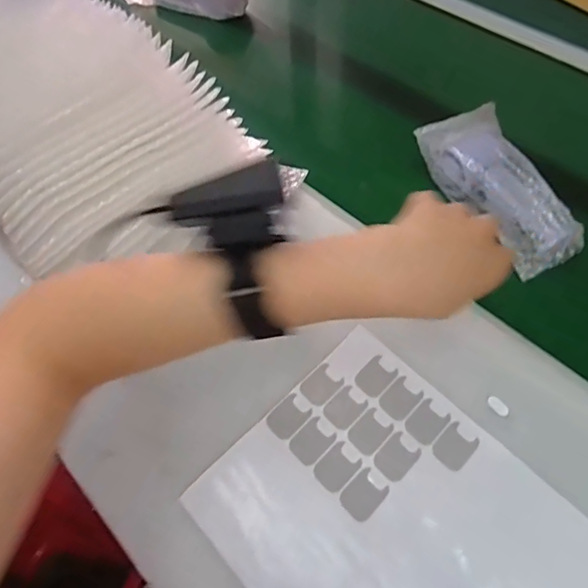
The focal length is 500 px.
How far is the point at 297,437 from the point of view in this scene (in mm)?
392

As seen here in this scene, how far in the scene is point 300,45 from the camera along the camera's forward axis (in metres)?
1.02

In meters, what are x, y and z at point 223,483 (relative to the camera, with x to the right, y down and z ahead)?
(-0.051, 0.138, 0.376)

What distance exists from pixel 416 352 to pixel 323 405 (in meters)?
0.11

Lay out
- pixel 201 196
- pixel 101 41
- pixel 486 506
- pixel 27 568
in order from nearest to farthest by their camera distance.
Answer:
pixel 201 196 → pixel 486 506 → pixel 101 41 → pixel 27 568

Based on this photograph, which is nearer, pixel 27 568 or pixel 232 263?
pixel 232 263

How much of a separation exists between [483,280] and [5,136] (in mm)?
390

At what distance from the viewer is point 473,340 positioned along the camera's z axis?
1.464 ft

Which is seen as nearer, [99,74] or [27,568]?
[99,74]

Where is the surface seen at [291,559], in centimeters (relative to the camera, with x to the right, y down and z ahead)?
(-0.1, 17.9, 35.1)

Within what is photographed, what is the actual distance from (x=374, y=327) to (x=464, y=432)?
4.96 inches

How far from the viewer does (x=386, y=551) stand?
1.147 feet

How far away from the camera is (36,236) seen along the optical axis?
1.278ft

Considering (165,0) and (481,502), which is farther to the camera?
(165,0)

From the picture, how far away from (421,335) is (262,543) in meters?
0.22

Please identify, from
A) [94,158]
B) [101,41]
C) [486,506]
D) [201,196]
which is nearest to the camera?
[201,196]

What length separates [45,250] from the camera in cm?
38.5

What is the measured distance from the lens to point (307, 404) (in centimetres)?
40.3

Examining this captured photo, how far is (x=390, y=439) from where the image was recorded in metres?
0.39

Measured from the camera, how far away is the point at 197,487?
375 mm

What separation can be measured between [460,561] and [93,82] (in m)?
0.48

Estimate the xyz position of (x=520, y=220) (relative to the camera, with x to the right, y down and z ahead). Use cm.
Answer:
(21.6, -7.0, 45.9)

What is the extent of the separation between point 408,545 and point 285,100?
98.1cm
